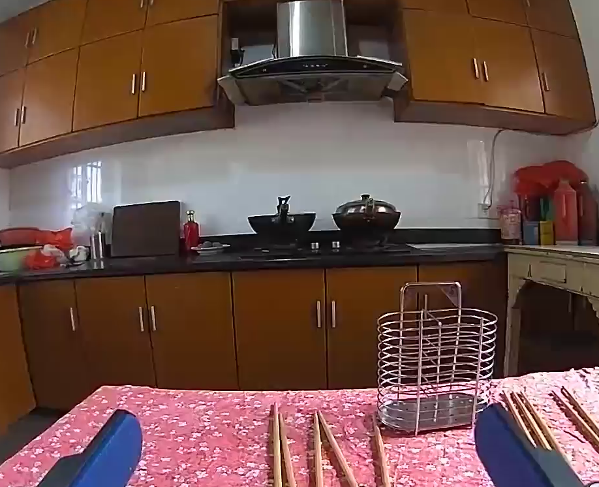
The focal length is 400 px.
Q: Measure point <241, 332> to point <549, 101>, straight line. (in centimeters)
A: 192.0
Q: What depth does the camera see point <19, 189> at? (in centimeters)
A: 223.6
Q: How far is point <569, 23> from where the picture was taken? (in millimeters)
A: 1712
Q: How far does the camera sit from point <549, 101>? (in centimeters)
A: 173.4
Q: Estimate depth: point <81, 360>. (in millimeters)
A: 1640
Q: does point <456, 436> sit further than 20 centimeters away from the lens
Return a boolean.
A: True
